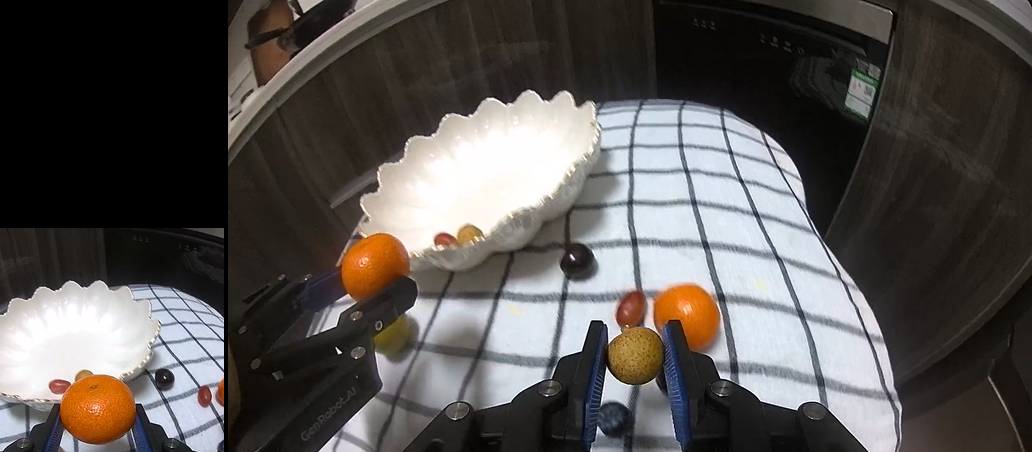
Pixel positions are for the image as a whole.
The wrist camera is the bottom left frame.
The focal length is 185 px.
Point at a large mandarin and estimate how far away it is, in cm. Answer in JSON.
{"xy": [98, 409], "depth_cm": 9.5}
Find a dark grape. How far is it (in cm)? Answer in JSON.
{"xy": [164, 378], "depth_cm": 23.0}
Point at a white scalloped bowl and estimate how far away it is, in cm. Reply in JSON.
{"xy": [15, 325], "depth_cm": 32.3}
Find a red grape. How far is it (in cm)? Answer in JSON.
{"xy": [58, 385], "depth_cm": 23.5}
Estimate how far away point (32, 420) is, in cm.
22.2
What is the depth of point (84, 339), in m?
0.324
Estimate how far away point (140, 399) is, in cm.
23.4
